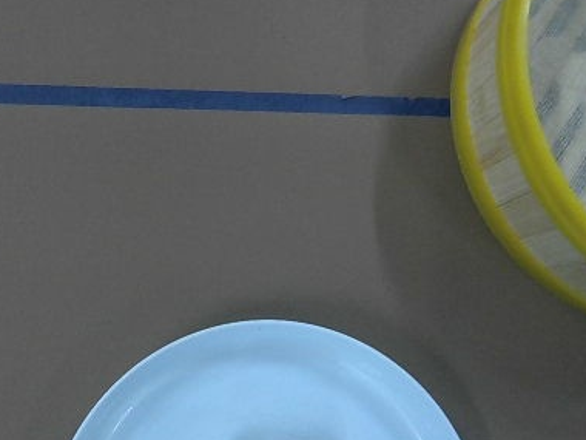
> Depth reading at the spot at x=76, y=243? Reply in plain English.
The estimated depth of the spot at x=76, y=243 from the camera is 0.322 meters.
> What's the camera's distance to the spot at x=17, y=182? Reply in plain English.
Along the camera's viewing axis, the spot at x=17, y=182 is 0.324 meters out.
> Kindly provide the distance between the spot at x=76, y=243 and the spot at x=378, y=375. Reply in plain English.
Taking depth into account, the spot at x=76, y=243 and the spot at x=378, y=375 are 0.149 meters apart.
> camera to the spot at x=138, y=388 distance pls
Reply in plain English.
The estimated depth of the spot at x=138, y=388 from the camera is 0.302 meters.
> depth from camera for the spot at x=344, y=184
Reply in plain English.
The spot at x=344, y=184 sits 0.346 meters from the camera.
